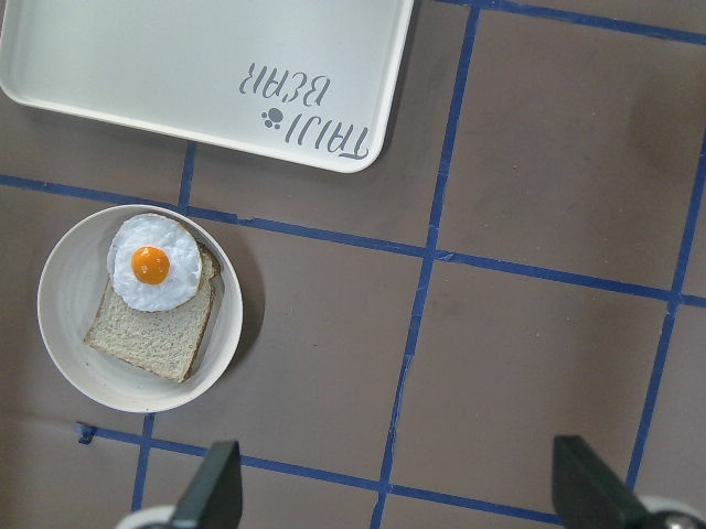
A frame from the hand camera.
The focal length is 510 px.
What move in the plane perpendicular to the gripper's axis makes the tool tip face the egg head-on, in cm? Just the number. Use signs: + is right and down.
(-20.0, -3.9)

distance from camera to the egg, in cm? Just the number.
46.9

